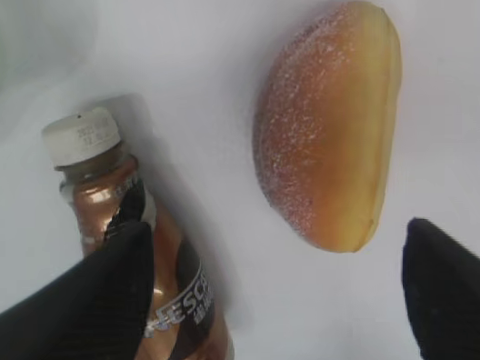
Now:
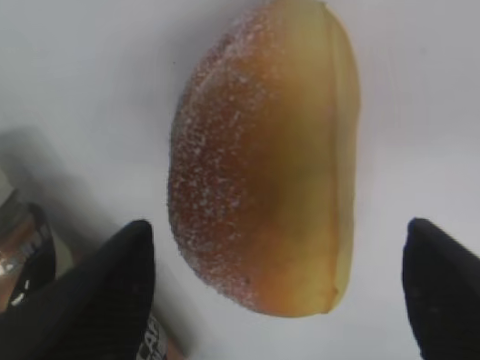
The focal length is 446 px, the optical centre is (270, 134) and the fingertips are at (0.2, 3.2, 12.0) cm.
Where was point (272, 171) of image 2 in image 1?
[342, 114]
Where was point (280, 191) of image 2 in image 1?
[346, 129]
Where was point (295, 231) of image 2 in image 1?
[351, 162]
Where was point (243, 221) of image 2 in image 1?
[315, 150]
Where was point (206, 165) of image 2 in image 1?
[297, 107]
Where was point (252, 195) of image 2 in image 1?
[325, 130]
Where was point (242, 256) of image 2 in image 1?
[310, 179]
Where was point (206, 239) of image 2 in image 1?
[287, 162]
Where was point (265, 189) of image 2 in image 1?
[336, 126]
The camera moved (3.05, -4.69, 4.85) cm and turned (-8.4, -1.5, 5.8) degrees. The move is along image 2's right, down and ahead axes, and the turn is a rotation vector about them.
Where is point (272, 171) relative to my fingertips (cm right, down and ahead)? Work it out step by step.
In image 1: (342, 114)
Lens distortion: small
With the camera's turn undone = (342, 114) rotated by (8.4, 1.5, -5.8) degrees = (350, 39)
Shift in y = 39 - 171 = -132 px
Pixels from centre = 39 - 134 = -95 px
Depth = (focal length * move down - pixels from centre * move ahead) / shift = (446 * (-4.69) - (-95) * 4.85) / (-132) = (-2091.74 - (-460.75)) / (-132) = -1630.99 / (-132) = 12.4 cm
Right of the camera = (x - centre x) * depth / focal length = (272 - 270) * 12.4 / 446 = 0.1 cm
Down from the camera = (y - centre y) * depth / focal length = (171 - 134) * 12.4 / 446 = 1.0 cm
Offset = (right, down, depth) - fingertips = (0.1, 1.0, 12.4) - (0.2, 3.2, 12.0) = (-0.1, -2.2, 0.4) cm
If I closed now, would that point be between the fingertips? no
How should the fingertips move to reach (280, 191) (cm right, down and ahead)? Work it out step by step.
In image 1: (346, 129)
Lens distortion: small
With the camera's turn undone = (346, 129) rotated by (8.4, 1.5, -5.8) degrees = (355, 54)
Shift in y = 54 - 191 = -137 px
Pixels from centre = 54 - 134 = -80 px
Depth = (focal length * move down - pixels from centre * move ahead) / shift = (446 * (-4.69) - (-80) * 4.85) / (-137) = (-2091.74 - (-388)) / (-137) = -1703.74 / (-137) = 12.4 cm
Right of the camera = (x - centre x) * depth / focal length = (280 - 270) * 12.4 / 446 = 0.3 cm
Down from the camera = (y - centre y) * depth / focal length = (191 - 134) * 12.4 / 446 = 1.6 cm
Offset = (right, down, depth) - fingertips = (0.3, 1.6, 12.4) - (0.2, 3.2, 12.0) = (0.1, -1.6, 0.4) cm
If I closed now, would that point be between the fingertips? maybe
